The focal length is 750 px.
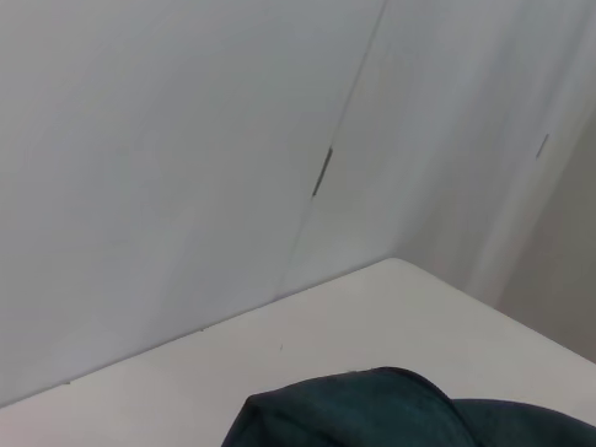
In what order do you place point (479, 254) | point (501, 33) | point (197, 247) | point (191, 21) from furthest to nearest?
point (479, 254) → point (501, 33) → point (197, 247) → point (191, 21)

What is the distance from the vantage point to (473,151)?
2.957 feet

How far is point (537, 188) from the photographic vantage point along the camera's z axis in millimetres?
1382

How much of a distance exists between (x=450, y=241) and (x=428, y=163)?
259 mm

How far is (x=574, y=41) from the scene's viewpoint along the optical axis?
1.052 meters

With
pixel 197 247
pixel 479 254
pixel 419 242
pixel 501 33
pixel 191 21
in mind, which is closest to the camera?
pixel 191 21

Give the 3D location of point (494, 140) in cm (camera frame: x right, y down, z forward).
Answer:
(24.8, -10.5, 95.6)

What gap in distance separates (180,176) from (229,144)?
0.141 ft

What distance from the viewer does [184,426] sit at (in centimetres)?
45.2

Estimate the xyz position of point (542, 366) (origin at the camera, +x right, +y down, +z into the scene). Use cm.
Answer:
(23.4, 13.7, 73.1)

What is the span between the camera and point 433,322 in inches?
28.71

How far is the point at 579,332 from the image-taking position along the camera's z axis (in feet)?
5.160

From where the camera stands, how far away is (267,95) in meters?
0.468

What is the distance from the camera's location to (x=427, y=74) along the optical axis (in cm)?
66.4

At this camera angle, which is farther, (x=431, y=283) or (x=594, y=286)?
(x=594, y=286)

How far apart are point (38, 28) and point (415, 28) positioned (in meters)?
0.369

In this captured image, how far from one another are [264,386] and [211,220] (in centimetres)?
12.6

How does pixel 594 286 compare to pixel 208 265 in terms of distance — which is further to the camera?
pixel 594 286

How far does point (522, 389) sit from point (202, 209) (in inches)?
14.34

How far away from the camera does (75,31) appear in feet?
1.042

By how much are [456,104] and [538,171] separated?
1.959ft

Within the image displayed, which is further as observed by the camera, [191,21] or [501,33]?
[501,33]

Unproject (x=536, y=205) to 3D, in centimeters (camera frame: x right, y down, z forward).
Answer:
(46.0, -3.5, 146.5)
